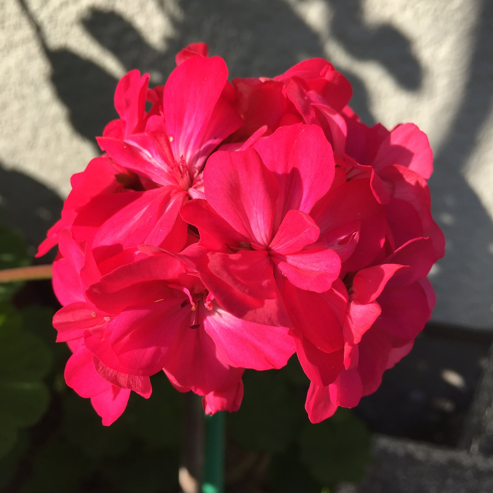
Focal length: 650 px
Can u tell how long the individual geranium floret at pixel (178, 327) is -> 4.7 centimeters
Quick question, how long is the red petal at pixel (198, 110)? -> 2.9 centimeters
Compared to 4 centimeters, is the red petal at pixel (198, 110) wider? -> nope
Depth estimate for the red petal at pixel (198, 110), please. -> 15.8 centimeters
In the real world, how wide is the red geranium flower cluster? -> 9.0 centimeters
